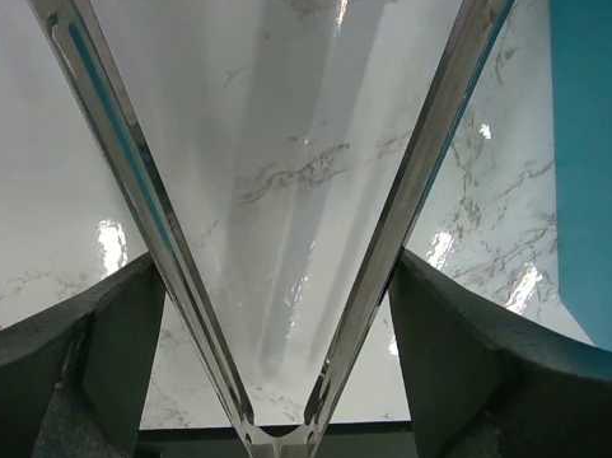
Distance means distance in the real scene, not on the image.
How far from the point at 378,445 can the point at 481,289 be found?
121mm

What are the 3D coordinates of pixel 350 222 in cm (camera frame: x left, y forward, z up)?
(-1.6, 18.1, 0.3)

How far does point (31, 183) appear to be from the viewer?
150mm

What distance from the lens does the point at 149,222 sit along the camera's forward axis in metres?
0.16

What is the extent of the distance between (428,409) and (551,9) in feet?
0.38

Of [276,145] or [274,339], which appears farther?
[274,339]

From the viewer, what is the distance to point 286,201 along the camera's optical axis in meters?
0.17

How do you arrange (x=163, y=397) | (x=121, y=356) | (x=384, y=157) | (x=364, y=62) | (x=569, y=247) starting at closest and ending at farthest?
(x=121, y=356)
(x=364, y=62)
(x=384, y=157)
(x=569, y=247)
(x=163, y=397)

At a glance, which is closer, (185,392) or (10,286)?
(10,286)

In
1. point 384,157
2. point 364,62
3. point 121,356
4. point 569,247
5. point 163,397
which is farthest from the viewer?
point 163,397

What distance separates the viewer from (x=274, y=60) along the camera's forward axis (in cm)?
13.9

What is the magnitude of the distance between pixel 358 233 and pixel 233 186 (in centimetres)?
5.1

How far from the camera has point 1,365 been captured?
0.07m

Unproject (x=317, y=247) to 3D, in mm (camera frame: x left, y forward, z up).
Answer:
(-4, 186, -7)

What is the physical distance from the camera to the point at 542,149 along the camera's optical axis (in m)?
0.17

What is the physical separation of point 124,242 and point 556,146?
0.501 ft

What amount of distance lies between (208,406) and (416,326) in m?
0.15

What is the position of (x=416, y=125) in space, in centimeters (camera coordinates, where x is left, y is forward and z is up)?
(-3.5, 15.8, 3.3)

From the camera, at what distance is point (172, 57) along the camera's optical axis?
133 mm

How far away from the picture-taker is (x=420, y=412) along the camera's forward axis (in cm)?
12.2

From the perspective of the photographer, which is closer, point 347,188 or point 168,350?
point 347,188

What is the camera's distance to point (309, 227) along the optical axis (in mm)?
179

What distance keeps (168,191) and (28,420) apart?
9.9 cm
